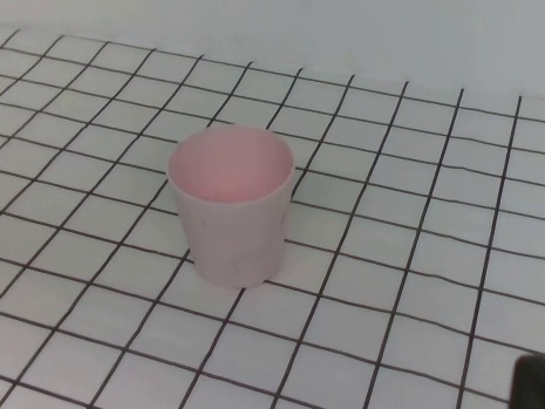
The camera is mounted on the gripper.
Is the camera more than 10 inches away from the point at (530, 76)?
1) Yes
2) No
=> 1) Yes
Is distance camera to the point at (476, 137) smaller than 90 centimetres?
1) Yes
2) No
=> 1) Yes
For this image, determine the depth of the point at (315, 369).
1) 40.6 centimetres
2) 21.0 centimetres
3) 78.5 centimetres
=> 1) 40.6 centimetres
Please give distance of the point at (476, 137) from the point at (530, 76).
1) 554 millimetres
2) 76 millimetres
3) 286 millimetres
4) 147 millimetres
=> 2) 76 millimetres
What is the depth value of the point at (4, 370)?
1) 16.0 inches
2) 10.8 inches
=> 1) 16.0 inches
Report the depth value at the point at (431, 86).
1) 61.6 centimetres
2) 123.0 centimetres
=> 1) 61.6 centimetres
